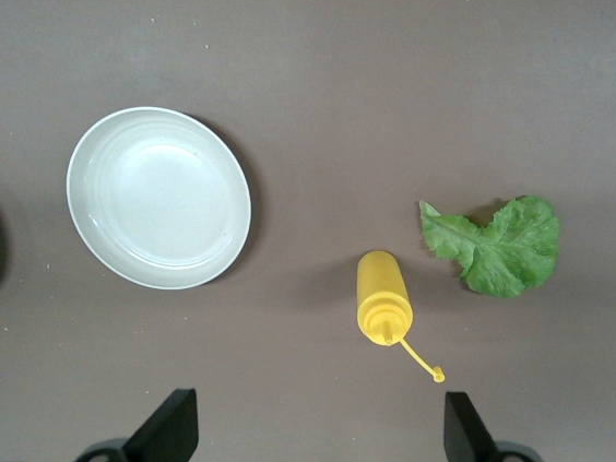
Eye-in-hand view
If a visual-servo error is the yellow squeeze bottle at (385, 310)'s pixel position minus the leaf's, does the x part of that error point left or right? Left
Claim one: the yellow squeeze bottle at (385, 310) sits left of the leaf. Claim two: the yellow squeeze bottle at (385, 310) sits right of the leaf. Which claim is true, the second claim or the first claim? The first claim
